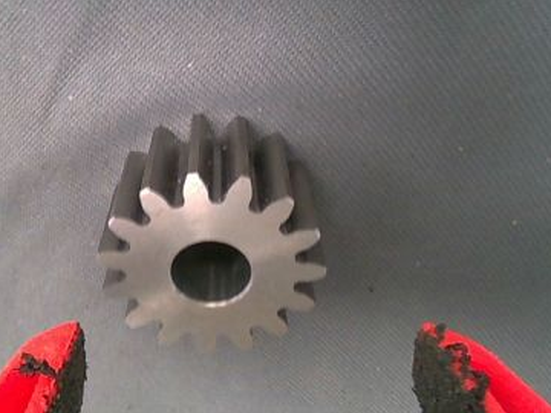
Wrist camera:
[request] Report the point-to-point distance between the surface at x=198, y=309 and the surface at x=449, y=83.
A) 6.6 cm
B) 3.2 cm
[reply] A)
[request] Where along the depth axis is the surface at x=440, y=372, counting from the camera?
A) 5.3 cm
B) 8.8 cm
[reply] B)
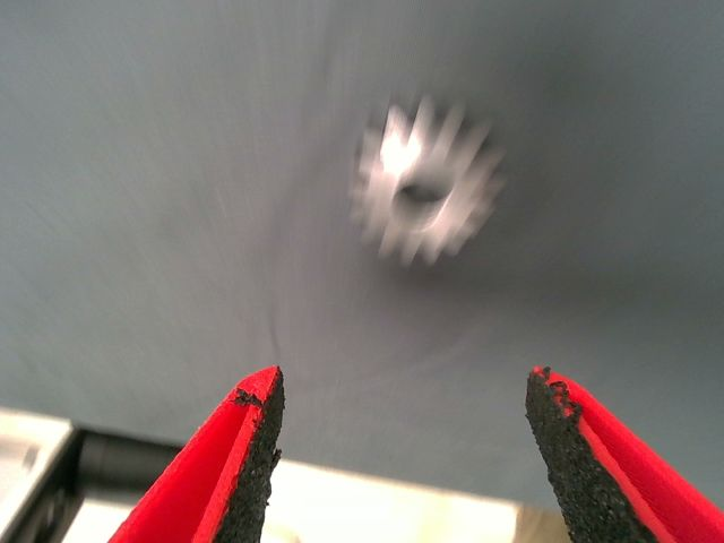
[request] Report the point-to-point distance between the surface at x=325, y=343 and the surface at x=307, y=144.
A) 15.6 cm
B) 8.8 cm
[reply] B)
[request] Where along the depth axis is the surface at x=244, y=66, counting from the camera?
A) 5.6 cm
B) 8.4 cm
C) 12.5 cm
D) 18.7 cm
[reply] C)
